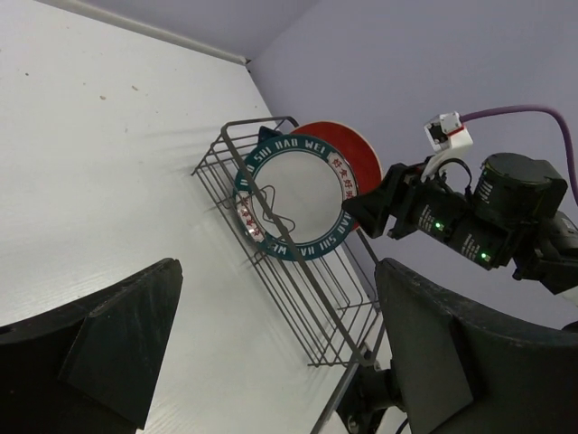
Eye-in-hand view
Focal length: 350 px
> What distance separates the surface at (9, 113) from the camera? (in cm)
The camera is 36.2 centimeters from the surface at (9, 113).
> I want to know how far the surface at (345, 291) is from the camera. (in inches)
Maybe 30.5 inches.
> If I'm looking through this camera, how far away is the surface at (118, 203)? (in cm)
I'd say 42.1 centimeters.
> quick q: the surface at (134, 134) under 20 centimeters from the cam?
no
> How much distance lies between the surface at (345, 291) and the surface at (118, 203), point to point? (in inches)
20.1 inches or so.
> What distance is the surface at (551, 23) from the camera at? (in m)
It's 0.665 meters away.
